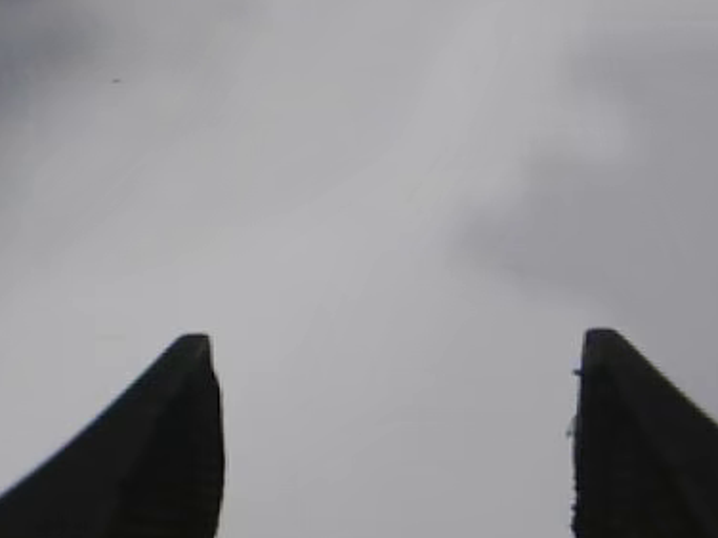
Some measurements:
Please estimate how far the surface at 568,506 lies from the surface at 77,111.
30.1 centimeters
Please estimate how far the surface at 508,4 lies from the surface at 596,35.
5.3 centimeters
Please estimate how far the surface at 594,384 lies from the surface at 237,420.
32.8 centimeters
